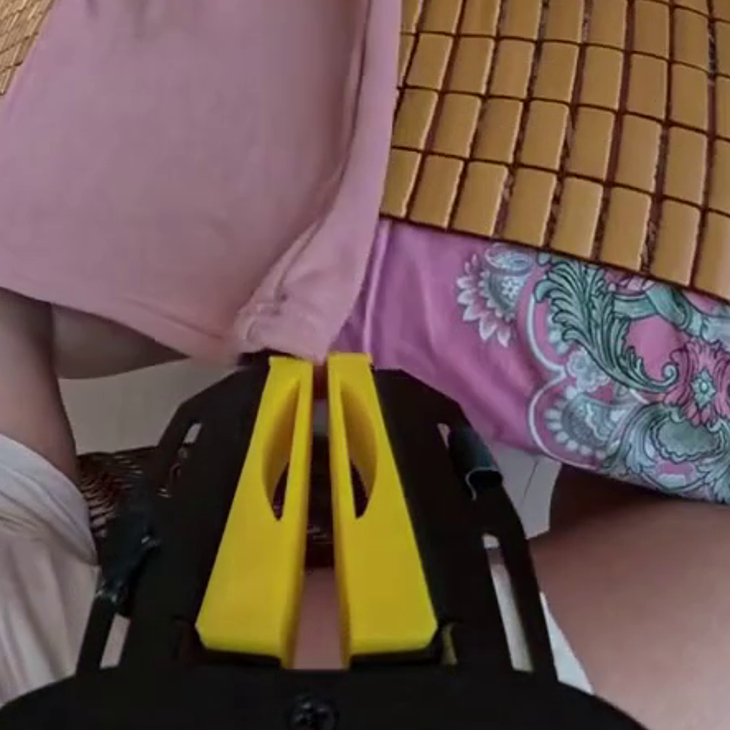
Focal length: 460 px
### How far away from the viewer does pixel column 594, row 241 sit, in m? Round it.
0.22

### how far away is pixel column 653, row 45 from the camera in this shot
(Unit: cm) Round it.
20

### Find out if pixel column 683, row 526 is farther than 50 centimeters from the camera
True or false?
false

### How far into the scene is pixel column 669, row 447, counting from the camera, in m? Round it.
0.22

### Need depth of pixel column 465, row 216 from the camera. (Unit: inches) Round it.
9

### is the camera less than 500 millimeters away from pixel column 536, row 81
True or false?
true

